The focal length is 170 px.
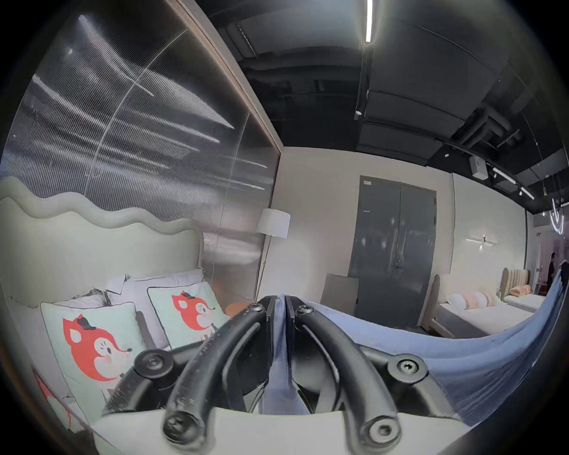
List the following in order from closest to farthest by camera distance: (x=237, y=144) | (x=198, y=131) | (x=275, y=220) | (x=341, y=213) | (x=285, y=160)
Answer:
(x=198, y=131)
(x=237, y=144)
(x=275, y=220)
(x=341, y=213)
(x=285, y=160)

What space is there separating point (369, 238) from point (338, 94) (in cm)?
250.8

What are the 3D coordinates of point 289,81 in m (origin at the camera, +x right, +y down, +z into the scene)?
(0.087, -2.483, 2.159)

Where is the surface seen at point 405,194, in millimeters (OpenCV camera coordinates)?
(1942, -522, 2226)

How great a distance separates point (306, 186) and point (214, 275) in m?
1.914

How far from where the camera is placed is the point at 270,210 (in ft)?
6.156

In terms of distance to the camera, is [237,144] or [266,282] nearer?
[237,144]

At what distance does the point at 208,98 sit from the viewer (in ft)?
3.359

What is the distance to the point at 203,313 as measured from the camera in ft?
2.314

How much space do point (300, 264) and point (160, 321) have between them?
214.8cm

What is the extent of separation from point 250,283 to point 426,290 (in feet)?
9.230

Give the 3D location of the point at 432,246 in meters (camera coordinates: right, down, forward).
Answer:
(2.378, 0.303, 2.021)

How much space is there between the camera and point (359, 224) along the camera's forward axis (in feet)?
7.824

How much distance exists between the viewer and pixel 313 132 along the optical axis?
2.728m

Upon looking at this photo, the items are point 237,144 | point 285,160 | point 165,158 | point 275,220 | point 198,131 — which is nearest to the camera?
point 165,158

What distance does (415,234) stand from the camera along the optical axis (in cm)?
213.0

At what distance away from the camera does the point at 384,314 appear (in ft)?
6.961

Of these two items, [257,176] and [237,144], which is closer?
[237,144]

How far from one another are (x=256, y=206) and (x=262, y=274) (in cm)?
112.8

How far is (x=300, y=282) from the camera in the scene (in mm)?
2484

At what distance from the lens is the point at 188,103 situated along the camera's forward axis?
0.863 meters

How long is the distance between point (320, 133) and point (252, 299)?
302.9 centimetres

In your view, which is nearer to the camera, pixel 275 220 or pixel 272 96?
pixel 275 220
